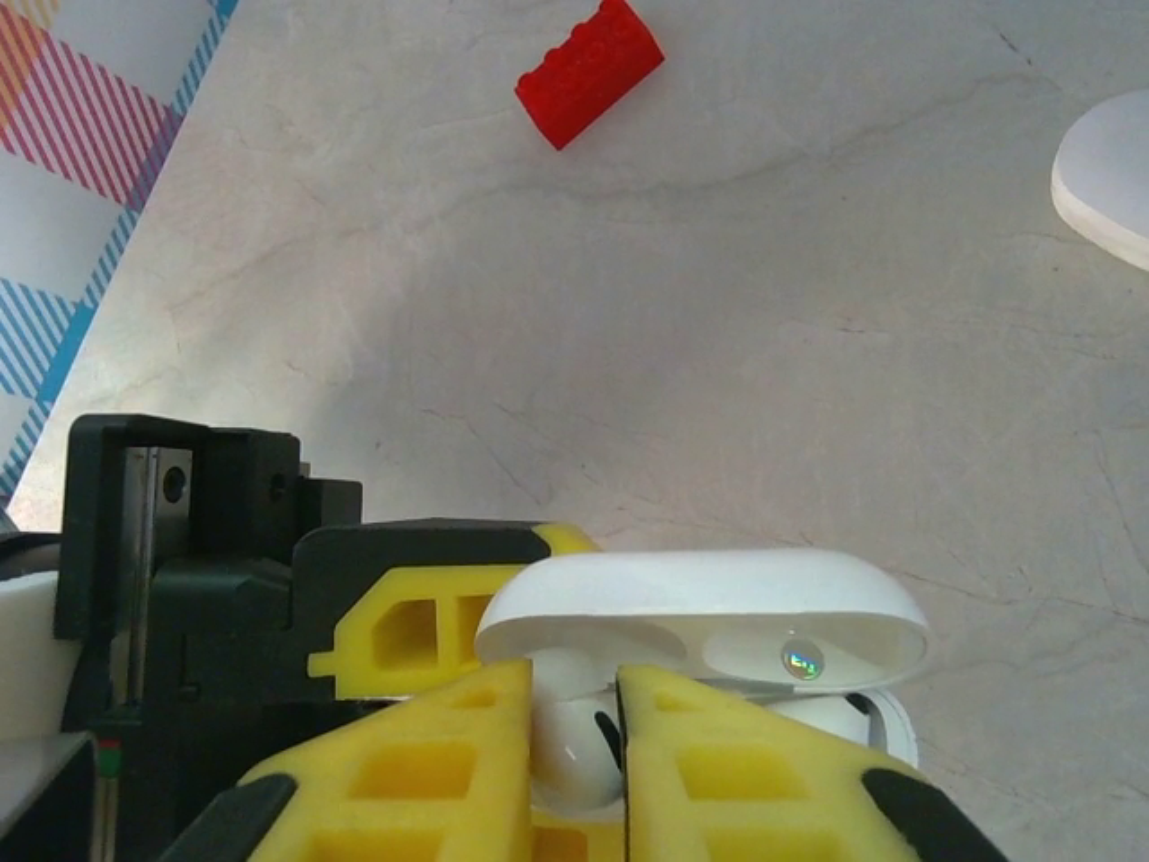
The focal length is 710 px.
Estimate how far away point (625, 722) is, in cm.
7.5
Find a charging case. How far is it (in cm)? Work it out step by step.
Location: (699, 613)
Opposite edges: (504, 585), (922, 667)
Apparent size = sqrt((922 - 504)^2 + (667 - 585)^2) = 426 px
True size: about 5.6 cm
Distance = focal length * true size / apparent size = 710 * 5.6 / 426 = 9.3 cm
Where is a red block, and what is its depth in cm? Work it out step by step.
Location: (589, 72)
Opposite edges: (563, 43), (615, 103)
Apparent size = sqrt((615 - 563)^2 + (103 - 43)^2) = 79 px
True size: about 3.5 cm
Distance = focal length * true size / apparent size = 710 * 3.5 / 79 = 31.5 cm
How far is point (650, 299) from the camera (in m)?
0.299
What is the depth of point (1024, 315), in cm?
23.0
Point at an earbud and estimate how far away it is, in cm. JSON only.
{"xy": [578, 751], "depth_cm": 9.8}
